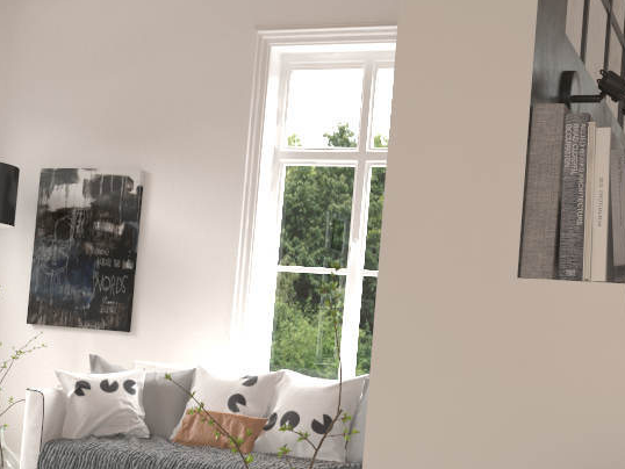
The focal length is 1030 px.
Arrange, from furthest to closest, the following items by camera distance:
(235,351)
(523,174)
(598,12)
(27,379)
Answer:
(27,379) → (235,351) → (598,12) → (523,174)

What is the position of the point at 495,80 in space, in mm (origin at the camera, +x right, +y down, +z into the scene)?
(287, -241, 1619)

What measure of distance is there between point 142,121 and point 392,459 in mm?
4572

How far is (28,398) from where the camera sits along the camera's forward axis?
4.61 meters

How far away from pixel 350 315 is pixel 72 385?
4.95ft

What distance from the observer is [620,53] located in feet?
10.2

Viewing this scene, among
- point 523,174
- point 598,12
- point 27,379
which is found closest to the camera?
point 523,174

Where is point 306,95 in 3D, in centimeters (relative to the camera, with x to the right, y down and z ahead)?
(-3, -76, 577)

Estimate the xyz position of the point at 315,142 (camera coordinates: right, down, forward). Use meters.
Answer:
(0.02, -0.50, 5.71)

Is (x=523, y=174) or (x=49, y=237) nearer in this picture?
(x=523, y=174)

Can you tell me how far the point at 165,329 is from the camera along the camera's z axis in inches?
225

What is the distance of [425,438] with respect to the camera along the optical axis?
1593 mm

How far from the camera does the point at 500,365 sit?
1.56m

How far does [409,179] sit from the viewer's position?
5.44ft

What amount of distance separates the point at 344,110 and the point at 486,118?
13.4 feet

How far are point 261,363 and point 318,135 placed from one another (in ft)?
4.24

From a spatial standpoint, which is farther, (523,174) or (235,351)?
(235,351)

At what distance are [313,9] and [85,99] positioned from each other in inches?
58.1

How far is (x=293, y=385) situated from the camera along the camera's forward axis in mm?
4637

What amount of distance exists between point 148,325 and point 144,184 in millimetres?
796

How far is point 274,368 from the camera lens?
5639 millimetres

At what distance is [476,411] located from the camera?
1563 millimetres

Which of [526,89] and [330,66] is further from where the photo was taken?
[330,66]
